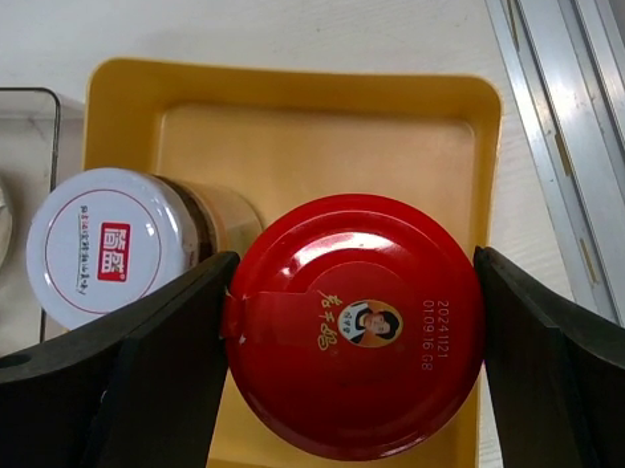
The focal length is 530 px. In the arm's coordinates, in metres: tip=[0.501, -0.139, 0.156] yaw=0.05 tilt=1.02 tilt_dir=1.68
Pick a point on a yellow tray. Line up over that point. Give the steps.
Yellow tray: pixel (295, 84)
Spot straight below the gripper: (358, 261)
Offset right in the picture ≈ -0.040 m
Offset up in the picture ≈ 0.083 m
Picture right, in the arm's axes = (cos(yaw), sin(yaw)) = (cos(0.05), sin(0.05)) = (0.999, 0.050)
Picture up, in the arm's axes = (-sin(yaw), cos(yaw)) = (-0.050, 0.999)
Move = offset right × picture right + offset up × picture up = -0.040 × (0.999, 0.050) + 0.083 × (-0.050, 0.999) = (-0.044, 0.081) m
Target = tip + move = (0.501, -0.139) + (-0.044, 0.081) = (0.457, -0.058) m
Distance to move = √((-0.044)² + 0.081²) = 0.092 m
Lined up before the move (within 0.02 m)? 0.092 ≥ 0.02, so no
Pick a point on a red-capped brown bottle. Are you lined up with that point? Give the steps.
Red-capped brown bottle: pixel (353, 325)
Spot straight below the gripper: (358, 261)
Offset right in the picture ≈ 0.003 m
Offset up in the picture ≈ -0.015 m
Picture right, in the arm's axes = (cos(yaw), sin(yaw)) = (cos(0.05), sin(0.05)) = (0.999, 0.050)
Picture up, in the arm's axes = (-sin(yaw), cos(yaw)) = (-0.050, 0.999)
Move = offset right × picture right + offset up × picture up = 0.003 × (0.999, 0.050) + (-0.015) × (-0.050, 0.999) = (0.004, -0.015) m
Target = tip + move = (0.501, -0.139) + (0.004, -0.015) = (0.505, -0.154) m
Distance to move = √(0.004² + (-0.015)²) = 0.016 m
Lined up (within 0.02 m)? 0.016 < 0.02, so yes
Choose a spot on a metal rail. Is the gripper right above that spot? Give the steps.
Metal rail: pixel (575, 110)
Spot straight below the gripper: (358, 261)
Offset right in the picture ≈ 0.099 m
Offset up in the picture ≈ 0.080 m
Picture right, in the arm's axes = (cos(yaw), sin(yaw)) = (cos(0.05), sin(0.05)) = (0.999, 0.050)
Picture up, in the arm's axes = (-sin(yaw), cos(yaw)) = (-0.050, 0.999)
Move = offset right × picture right + offset up × picture up = 0.099 × (0.999, 0.050) + 0.080 × (-0.050, 0.999) = (0.095, 0.085) m
Target = tip + move = (0.501, -0.139) + (0.095, 0.085) = (0.596, -0.054) m
Distance to move = √(0.095² + 0.085²) = 0.127 m
Lined up (within 0.02 m)? 0.127 ≥ 0.02, so no
